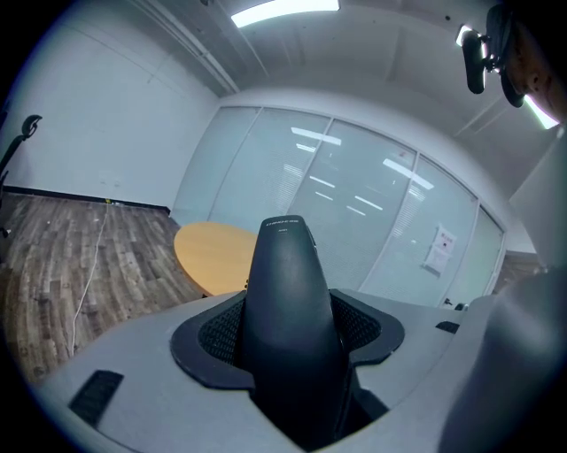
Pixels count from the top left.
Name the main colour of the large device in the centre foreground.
Black
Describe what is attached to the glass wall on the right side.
A white sheet of paper with some printing is attached to the glass.
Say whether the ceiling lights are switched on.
Yes, the ceiling lights are on.
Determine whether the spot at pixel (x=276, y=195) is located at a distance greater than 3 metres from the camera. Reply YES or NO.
NO.
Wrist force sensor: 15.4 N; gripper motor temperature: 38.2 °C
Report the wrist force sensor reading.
15.4 N
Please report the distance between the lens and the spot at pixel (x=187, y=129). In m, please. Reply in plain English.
From where the picture was taken, the spot at pixel (x=187, y=129) is about 1.69 metres away.
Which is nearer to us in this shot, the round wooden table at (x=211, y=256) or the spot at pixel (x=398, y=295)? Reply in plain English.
When the round wooden table at (x=211, y=256) and the spot at pixel (x=398, y=295) are compared by distance to the camera, the closer is the round wooden table at (x=211, y=256).
